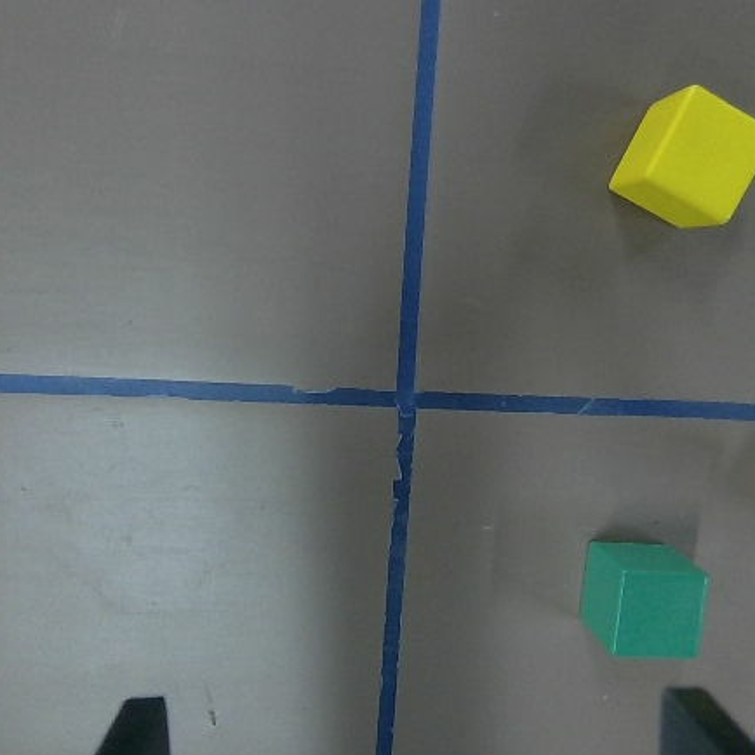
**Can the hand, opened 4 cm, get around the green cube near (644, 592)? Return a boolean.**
false

